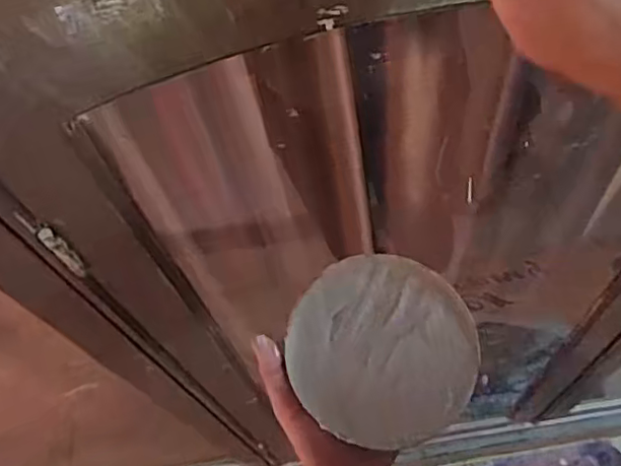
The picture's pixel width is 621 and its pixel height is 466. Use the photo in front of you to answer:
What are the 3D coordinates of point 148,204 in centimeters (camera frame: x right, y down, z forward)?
(-24.8, -4.4, 96.6)

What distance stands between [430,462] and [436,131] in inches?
55.96

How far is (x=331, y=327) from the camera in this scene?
49.2 centimetres

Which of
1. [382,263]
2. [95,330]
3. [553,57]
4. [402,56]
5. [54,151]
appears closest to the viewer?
[553,57]

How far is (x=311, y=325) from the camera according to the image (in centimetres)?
49.1

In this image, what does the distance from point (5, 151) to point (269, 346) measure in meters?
0.236

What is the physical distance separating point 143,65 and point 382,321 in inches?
10.26

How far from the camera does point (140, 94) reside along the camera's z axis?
2.488 ft

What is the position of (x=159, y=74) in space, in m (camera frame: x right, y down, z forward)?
(-0.097, -0.103, 0.404)

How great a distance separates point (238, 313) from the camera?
1.172 m

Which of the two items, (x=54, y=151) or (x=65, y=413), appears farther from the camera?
(x=65, y=413)

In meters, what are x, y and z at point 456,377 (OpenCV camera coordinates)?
(0.114, 0.113, 0.470)

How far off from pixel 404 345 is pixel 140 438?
6.277ft

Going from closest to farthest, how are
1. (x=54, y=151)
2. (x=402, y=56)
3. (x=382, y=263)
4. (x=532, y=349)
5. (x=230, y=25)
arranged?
(x=230, y=25), (x=54, y=151), (x=382, y=263), (x=402, y=56), (x=532, y=349)

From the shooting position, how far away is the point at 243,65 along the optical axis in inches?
26.72

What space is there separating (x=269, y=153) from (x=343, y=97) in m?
0.161

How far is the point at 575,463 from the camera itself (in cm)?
186.2

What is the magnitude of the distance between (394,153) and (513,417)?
43.23 inches

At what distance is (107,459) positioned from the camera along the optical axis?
6.936 feet

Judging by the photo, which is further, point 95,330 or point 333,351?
point 95,330

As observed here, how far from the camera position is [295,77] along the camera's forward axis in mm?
675

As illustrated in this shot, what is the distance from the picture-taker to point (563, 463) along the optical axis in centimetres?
186.0

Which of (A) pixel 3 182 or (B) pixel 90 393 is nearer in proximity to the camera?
(A) pixel 3 182
